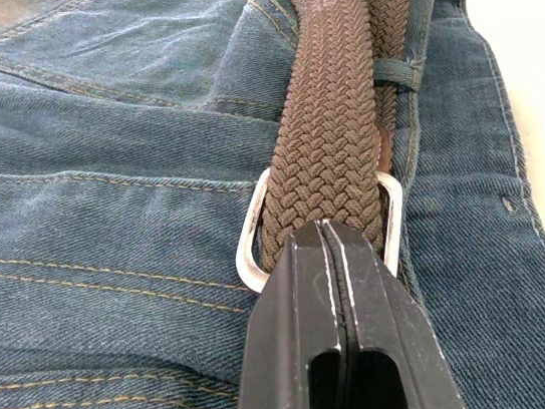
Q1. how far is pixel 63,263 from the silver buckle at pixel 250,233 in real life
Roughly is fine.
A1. 6cm.

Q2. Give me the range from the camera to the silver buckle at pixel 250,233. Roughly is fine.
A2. 11cm.

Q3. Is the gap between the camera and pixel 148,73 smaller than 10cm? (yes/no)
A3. No.

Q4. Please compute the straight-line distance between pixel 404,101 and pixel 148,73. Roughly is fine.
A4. 13cm.

